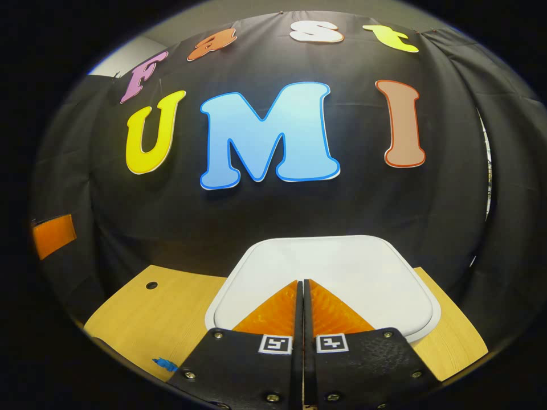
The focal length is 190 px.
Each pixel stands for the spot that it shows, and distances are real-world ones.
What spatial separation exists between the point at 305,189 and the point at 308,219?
85 mm

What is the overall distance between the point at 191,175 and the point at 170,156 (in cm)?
10.6

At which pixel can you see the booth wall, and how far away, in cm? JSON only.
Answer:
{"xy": [300, 210], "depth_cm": 43.0}

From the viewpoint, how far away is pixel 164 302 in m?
0.429

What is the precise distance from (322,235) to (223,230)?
266 mm

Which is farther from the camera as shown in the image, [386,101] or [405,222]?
[405,222]

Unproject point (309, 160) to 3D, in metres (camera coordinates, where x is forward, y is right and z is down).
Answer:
(0.381, 0.077, -0.110)

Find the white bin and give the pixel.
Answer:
(334, 273)

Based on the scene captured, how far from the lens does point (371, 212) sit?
41.4cm

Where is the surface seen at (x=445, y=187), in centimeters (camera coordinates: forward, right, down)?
(35.4, 50.2, -6.6)

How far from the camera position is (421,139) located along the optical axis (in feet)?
1.112

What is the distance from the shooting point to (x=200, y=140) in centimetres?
43.0

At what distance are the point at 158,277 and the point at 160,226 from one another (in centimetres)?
24.9

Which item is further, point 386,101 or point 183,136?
point 183,136

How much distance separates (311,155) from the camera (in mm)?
378

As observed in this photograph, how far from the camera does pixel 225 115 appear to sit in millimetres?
397

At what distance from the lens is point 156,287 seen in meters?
0.504

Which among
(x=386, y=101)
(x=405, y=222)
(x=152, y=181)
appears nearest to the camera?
(x=386, y=101)

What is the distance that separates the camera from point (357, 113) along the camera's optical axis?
349 millimetres
